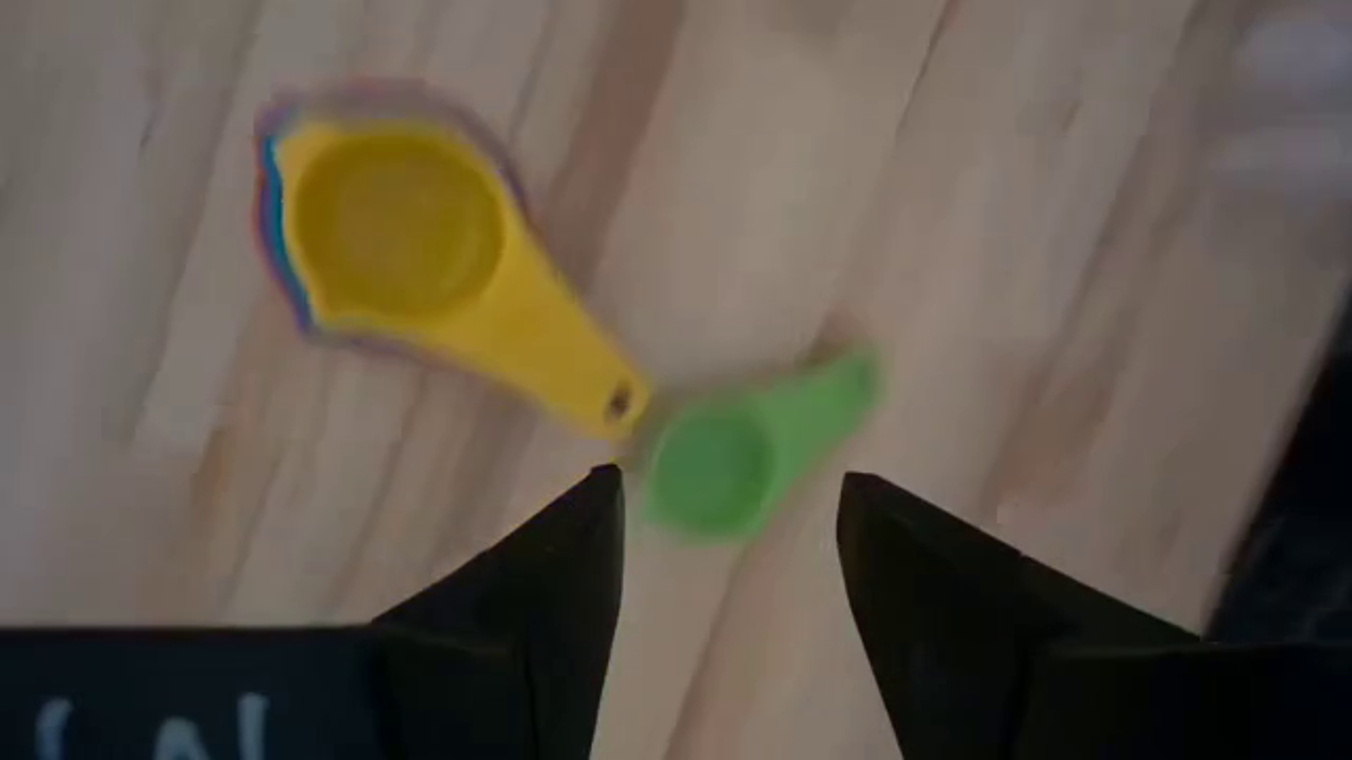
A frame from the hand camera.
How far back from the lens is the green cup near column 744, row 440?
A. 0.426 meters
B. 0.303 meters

B. 0.303 meters

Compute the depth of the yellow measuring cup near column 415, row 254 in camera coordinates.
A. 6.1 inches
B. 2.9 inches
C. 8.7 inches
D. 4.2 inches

C. 8.7 inches

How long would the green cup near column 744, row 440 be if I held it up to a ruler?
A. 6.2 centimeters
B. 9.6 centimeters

B. 9.6 centimeters

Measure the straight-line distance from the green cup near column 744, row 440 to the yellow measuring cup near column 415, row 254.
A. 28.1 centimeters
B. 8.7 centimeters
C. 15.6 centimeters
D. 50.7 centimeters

C. 15.6 centimeters

